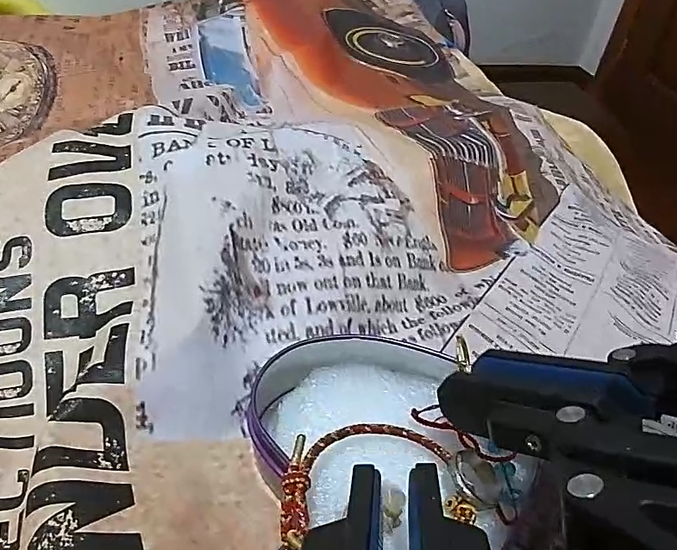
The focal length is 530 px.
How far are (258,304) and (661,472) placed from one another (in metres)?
0.165

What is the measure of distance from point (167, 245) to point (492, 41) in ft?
5.858

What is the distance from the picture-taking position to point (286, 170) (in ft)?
0.835

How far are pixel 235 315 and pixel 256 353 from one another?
0.058ft

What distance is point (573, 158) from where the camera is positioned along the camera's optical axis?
397mm

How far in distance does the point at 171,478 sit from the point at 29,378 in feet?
0.238

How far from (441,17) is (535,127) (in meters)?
1.006

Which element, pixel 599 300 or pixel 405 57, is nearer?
pixel 599 300

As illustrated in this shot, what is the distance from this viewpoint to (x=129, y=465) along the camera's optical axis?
161 mm

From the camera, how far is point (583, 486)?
85mm

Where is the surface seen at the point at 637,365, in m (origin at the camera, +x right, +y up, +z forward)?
(0.081, -0.023, 0.127)

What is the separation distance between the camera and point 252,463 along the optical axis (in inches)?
7.11

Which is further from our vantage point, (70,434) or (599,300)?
(599,300)

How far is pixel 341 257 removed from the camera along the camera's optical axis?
236 mm

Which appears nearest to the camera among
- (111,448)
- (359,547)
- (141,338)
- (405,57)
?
(359,547)

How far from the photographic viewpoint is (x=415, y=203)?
0.269 m

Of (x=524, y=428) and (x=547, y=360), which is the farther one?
(x=547, y=360)

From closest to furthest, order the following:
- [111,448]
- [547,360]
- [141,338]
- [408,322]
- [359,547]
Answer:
[359,547] < [547,360] < [111,448] < [141,338] < [408,322]

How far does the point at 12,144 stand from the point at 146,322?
0.257 meters

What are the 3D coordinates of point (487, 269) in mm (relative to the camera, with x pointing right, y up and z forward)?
(75, 4, 262)

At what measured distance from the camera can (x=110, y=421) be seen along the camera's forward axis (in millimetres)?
167

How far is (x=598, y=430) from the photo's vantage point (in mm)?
102

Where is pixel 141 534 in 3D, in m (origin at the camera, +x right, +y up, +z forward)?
(-0.063, -0.076, 0.141)
